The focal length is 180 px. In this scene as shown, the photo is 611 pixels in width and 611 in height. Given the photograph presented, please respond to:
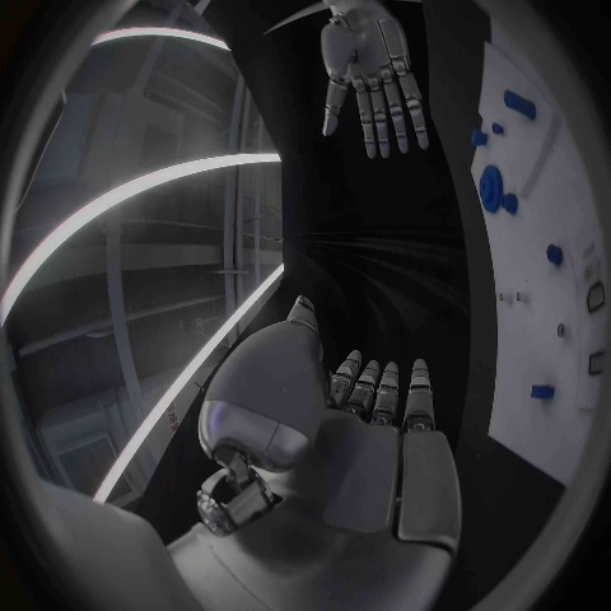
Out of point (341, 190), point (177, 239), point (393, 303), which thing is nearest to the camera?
point (393, 303)

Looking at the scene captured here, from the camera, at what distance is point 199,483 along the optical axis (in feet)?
1.587

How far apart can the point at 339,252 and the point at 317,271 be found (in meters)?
0.193

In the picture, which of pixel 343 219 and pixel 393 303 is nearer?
pixel 393 303

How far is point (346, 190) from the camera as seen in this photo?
46.28 inches

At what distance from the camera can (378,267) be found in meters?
1.032

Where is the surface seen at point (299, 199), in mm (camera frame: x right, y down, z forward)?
(-79, -745, 1410)

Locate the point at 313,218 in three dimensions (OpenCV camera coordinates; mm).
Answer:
(39, -577, 1360)

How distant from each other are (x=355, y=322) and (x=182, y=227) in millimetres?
2148

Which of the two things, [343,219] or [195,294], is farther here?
[195,294]

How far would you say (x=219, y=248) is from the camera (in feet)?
7.424

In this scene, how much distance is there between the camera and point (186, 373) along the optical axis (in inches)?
48.29

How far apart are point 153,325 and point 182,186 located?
4.694ft

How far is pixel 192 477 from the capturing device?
1.618 ft

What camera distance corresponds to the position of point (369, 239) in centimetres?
111.1

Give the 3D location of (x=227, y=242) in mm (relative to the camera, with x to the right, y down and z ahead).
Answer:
(-1151, -723, 2250)

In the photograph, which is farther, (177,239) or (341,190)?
(177,239)

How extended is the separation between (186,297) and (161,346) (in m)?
0.654

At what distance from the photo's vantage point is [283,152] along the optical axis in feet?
4.497

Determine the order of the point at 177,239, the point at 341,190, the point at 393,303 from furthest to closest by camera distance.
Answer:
the point at 177,239
the point at 341,190
the point at 393,303

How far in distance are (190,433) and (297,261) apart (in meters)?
1.190

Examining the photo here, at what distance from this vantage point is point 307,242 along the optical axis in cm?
139.6

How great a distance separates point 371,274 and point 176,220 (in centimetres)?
217.1
